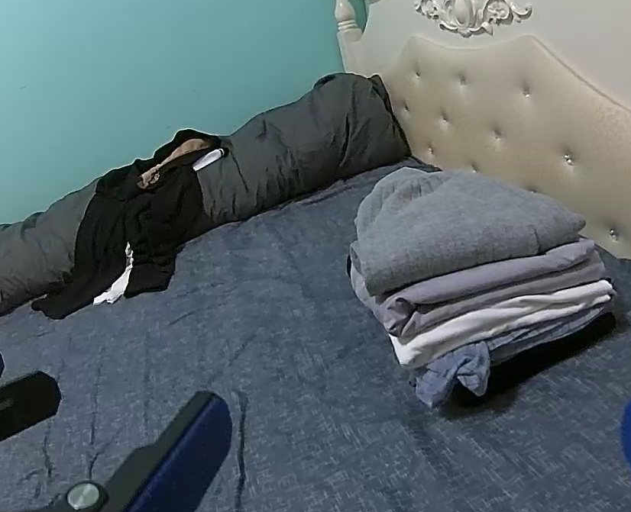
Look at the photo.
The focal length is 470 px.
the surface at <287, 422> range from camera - 23.1 in
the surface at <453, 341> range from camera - 17.9 in
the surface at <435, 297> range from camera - 17.7 in
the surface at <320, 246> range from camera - 39.3 in
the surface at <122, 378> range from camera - 30.5 in
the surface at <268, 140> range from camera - 47.5 in
